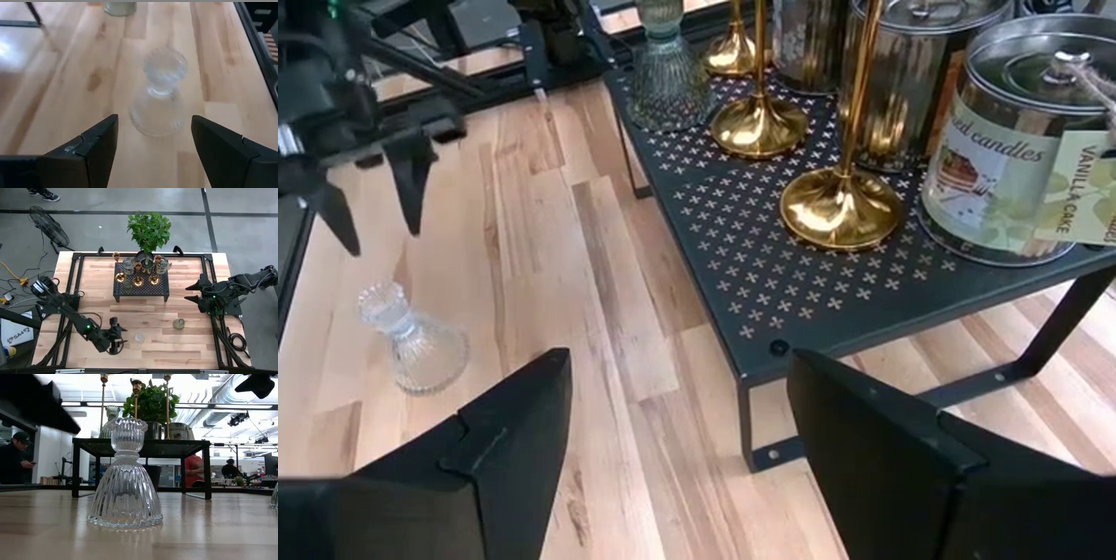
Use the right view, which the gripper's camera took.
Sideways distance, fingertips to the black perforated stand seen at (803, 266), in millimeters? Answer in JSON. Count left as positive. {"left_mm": -77}
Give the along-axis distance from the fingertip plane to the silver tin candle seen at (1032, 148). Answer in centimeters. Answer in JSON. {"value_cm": 11.6}
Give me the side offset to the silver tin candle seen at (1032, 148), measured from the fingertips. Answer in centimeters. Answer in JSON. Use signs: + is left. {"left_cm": -15.0}
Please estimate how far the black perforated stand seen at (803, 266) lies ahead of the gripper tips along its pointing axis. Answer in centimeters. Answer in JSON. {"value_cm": 16.5}
